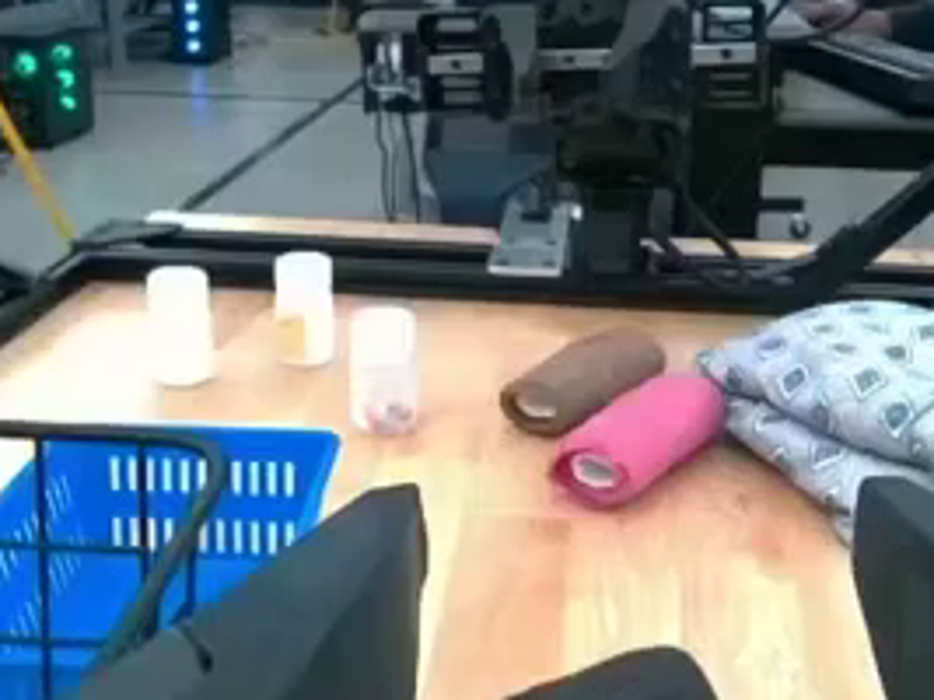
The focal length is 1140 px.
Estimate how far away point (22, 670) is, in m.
0.312
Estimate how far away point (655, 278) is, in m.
0.766
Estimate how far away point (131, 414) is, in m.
0.583
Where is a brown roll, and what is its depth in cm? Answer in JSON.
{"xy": [603, 362], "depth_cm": 60.0}
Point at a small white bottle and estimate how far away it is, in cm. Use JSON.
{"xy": [306, 267], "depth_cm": 64.9}
